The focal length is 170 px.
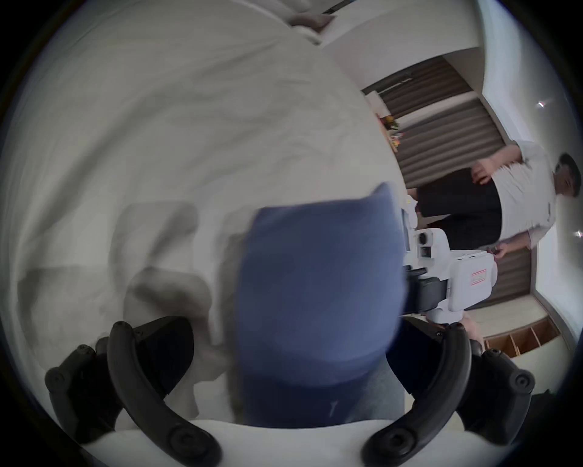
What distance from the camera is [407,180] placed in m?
2.424

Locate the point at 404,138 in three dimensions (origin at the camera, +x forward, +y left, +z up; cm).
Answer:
(230.3, -198.9, 167.4)

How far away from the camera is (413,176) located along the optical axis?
2.333m

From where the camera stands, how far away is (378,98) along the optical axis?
4.102 feet

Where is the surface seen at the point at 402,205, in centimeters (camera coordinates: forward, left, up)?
(52.2, -39.0, 10.0)

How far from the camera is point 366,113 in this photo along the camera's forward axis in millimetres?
486

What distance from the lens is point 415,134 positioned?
2.140 metres

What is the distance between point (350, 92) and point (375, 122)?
20.7 centimetres

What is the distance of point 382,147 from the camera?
494 mm

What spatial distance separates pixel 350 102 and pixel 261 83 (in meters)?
0.368

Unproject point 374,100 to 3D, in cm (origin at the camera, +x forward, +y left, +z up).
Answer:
(128.4, -84.8, 136.3)

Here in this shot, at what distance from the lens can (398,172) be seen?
0.589 metres

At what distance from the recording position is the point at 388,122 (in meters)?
1.531

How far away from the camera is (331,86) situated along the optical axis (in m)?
0.300
